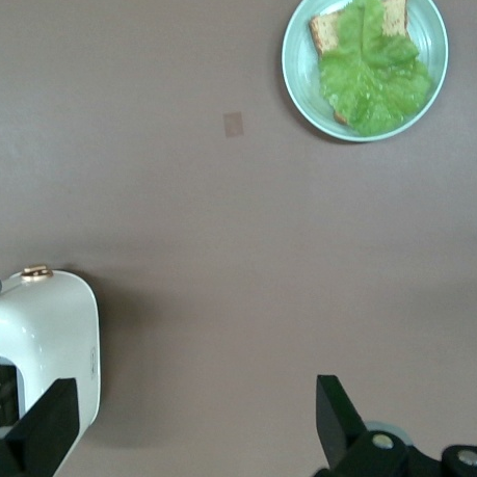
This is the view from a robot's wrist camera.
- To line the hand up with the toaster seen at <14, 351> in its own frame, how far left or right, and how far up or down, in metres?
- To center the toaster seen at <14, 351> on the tool axis, the gripper moves 0.203 metres to the left and 0.080 metres down.
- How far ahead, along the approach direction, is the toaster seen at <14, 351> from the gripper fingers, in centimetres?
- Roughly 23.4 centimetres.
